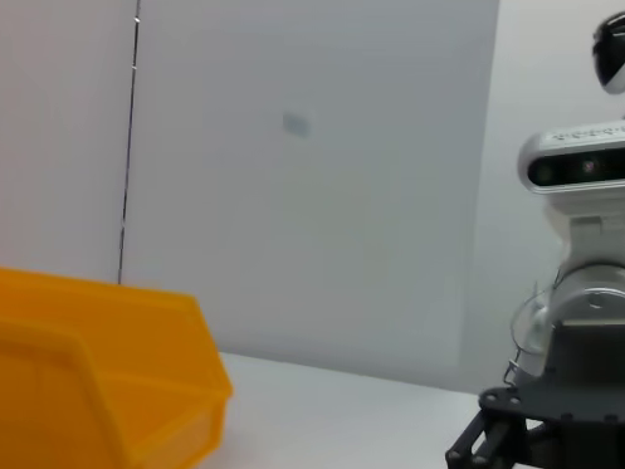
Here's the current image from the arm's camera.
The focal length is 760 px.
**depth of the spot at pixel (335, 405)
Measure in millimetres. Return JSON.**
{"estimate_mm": 702}

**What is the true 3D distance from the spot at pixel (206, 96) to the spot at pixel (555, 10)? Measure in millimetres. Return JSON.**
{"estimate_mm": 1716}

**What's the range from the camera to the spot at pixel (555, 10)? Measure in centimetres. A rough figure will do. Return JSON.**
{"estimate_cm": 228}

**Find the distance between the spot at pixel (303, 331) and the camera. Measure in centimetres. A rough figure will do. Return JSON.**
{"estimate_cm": 85}

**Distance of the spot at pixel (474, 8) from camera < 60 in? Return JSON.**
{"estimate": true}

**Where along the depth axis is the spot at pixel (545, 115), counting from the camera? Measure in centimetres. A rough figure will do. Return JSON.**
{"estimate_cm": 231}

